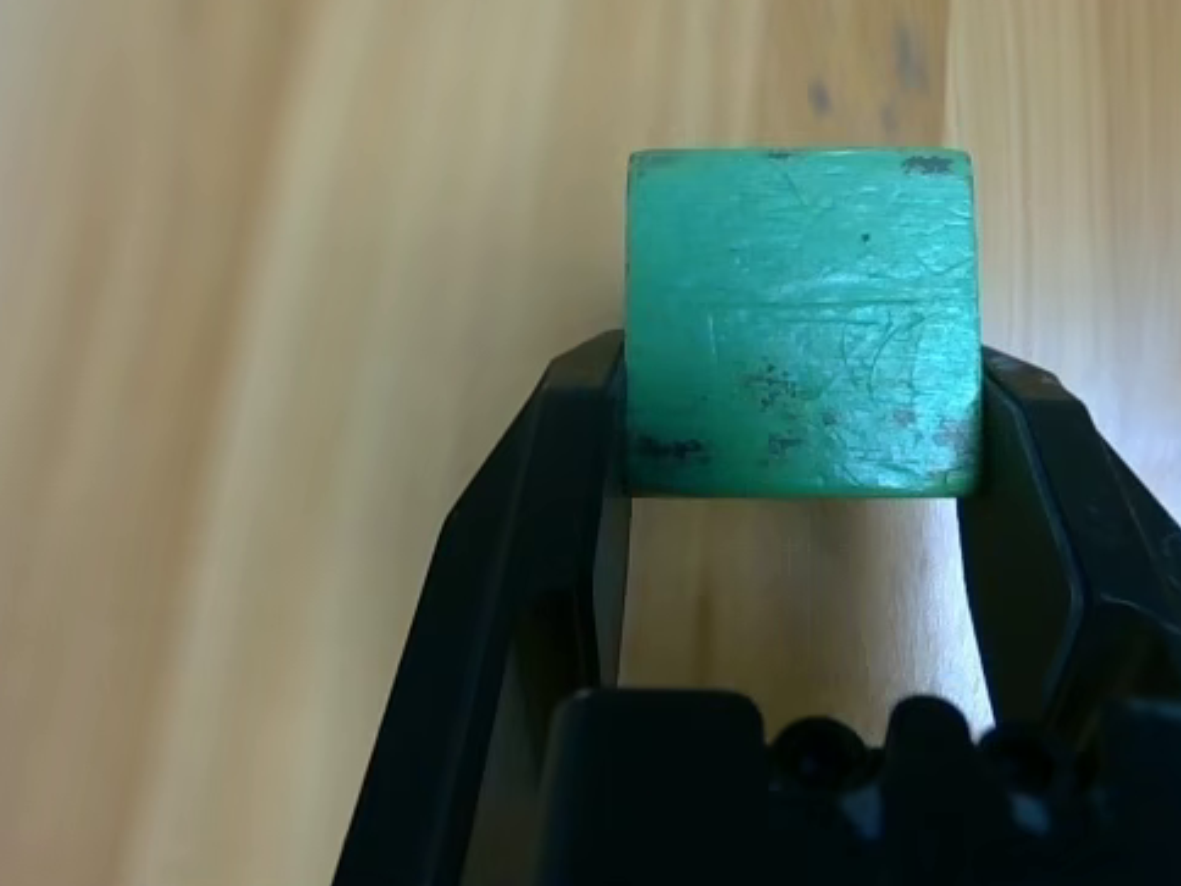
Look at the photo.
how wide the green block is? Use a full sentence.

A gripper closing on the green block needs an opening of about 3.9 cm.

